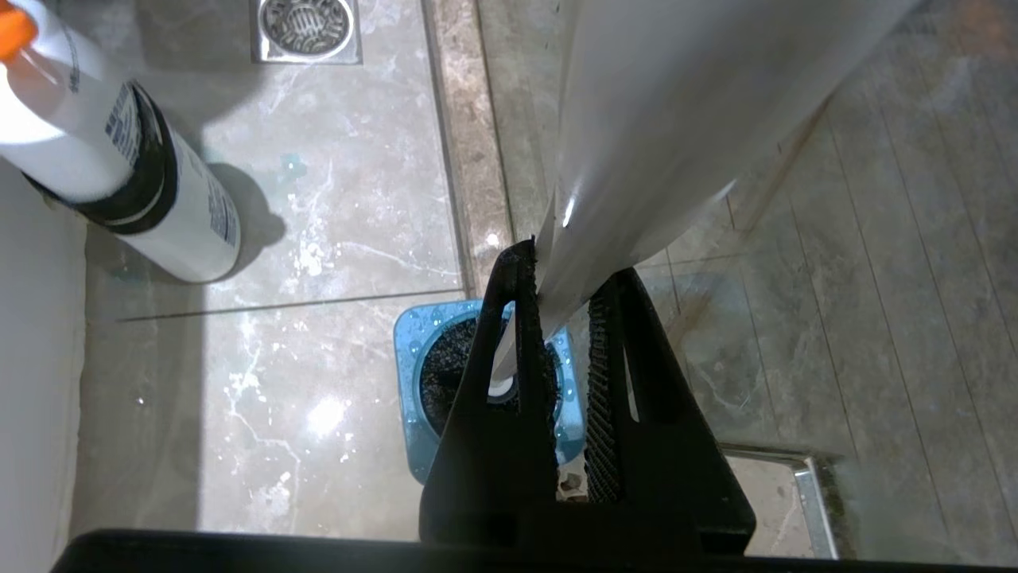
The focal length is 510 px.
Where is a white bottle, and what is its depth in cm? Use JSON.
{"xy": [93, 146], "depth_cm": 23.8}
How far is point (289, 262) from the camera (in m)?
0.450
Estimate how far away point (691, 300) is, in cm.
51.3
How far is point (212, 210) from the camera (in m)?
0.373
